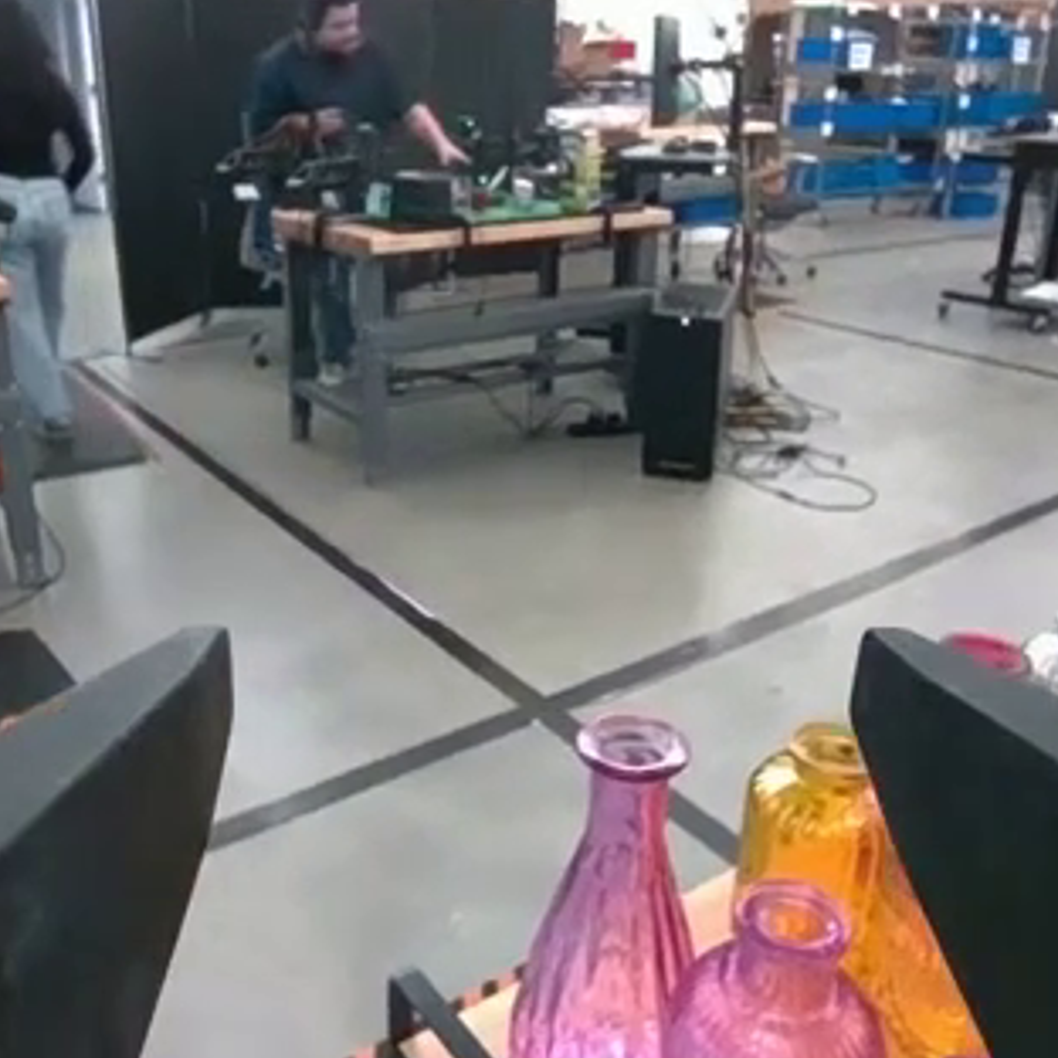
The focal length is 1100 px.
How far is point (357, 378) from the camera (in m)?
3.945
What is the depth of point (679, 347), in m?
3.669
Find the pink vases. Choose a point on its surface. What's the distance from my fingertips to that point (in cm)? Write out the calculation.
Where the fingertips would meet: at (559, 680), depth ≈ 11.0 cm
Pink vases: at (612, 920), depth ≈ 34.1 cm
Forward = object depth − fingertip depth = 34.1 − 11.0 = 23.1 cm
Right of the fingertips ≈ 3.8 cm
Down from the fingertips ≈ 11.6 cm
Distance = √(forward² + right² + down²) = √(23.1² + 3.8² + 11.6²) = 26.1 cm
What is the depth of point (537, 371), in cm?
438.2
